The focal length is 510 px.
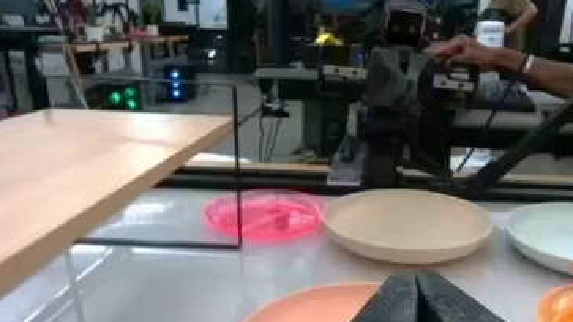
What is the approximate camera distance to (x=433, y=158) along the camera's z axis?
0.923 m

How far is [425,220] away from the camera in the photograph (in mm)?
659

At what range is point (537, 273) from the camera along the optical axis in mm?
498

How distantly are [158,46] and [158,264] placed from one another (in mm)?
4099

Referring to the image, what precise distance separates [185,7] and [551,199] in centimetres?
422.0

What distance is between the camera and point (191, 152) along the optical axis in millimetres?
447

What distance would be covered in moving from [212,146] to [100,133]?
0.095m

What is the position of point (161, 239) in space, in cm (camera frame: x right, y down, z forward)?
(-14.5, 9.4, 62.9)

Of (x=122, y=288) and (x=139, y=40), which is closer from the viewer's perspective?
(x=122, y=288)

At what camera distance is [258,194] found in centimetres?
76.0

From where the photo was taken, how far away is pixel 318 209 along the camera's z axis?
0.685 metres

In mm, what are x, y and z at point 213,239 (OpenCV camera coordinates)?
(-84, 94, 622)

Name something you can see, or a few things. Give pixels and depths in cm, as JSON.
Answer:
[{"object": "shelf board", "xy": [2, 191], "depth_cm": 32.8}]

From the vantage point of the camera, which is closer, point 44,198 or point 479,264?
point 44,198

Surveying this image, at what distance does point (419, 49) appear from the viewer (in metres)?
0.603

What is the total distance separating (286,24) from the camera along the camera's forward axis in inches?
44.07

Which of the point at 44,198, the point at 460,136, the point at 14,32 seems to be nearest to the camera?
the point at 44,198

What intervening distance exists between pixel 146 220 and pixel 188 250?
120 mm
